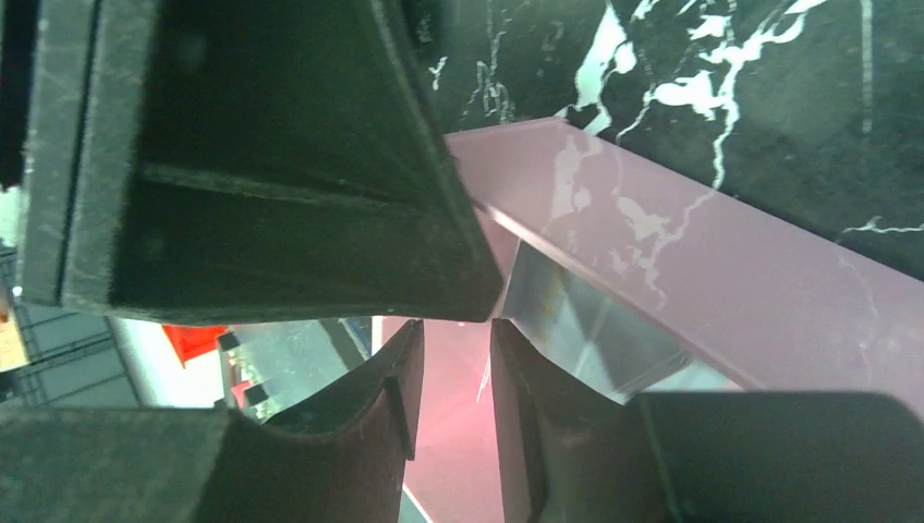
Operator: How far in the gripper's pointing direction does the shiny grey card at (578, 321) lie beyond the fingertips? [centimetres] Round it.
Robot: It's 2 cm.
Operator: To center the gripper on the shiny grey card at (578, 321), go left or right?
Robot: right
